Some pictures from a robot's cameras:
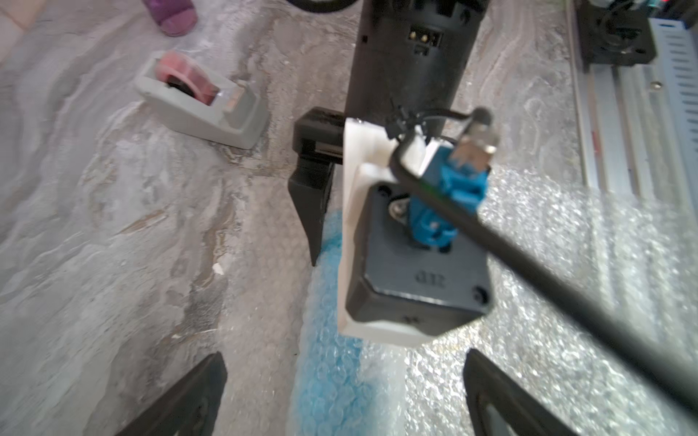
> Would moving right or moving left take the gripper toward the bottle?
left
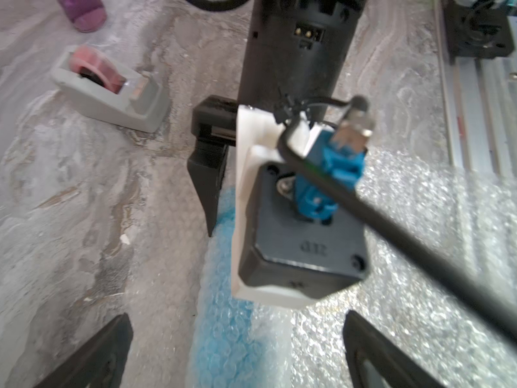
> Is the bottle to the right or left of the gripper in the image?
left
